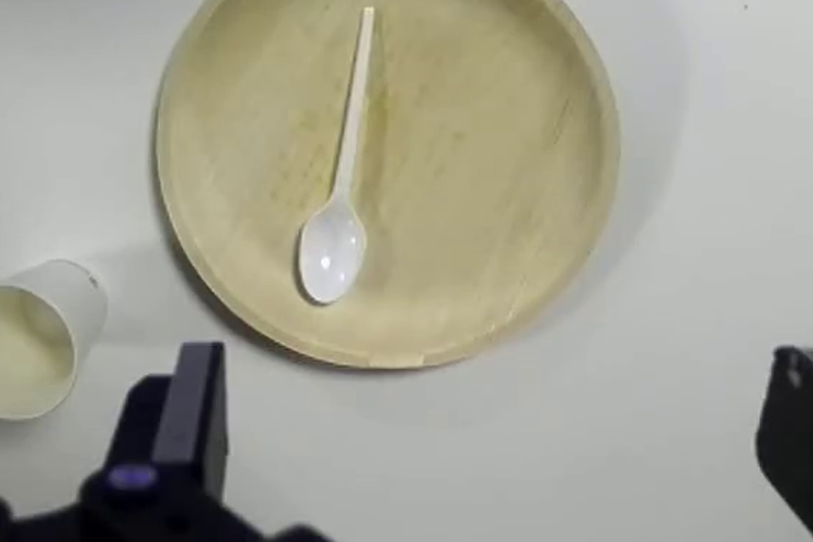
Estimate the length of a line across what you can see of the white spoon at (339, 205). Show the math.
Real span ≈ 15.1 cm
Edge pixels: (320, 305), (373, 39)
Apparent span = √((373 - 320)² + (305 - 39)²) = 271 px
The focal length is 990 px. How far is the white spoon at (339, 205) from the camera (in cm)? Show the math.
Depth = focal length × real span / apparent span = 990 × 15.1 / 271 = 55.2 cm
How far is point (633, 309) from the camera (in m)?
0.567
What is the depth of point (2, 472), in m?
0.648
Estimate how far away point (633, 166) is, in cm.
54.6
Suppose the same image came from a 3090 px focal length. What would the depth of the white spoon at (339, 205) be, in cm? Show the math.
Depth = focal length × real span / apparent span = 3090 × 15.1 / 271 = 172.2 cm
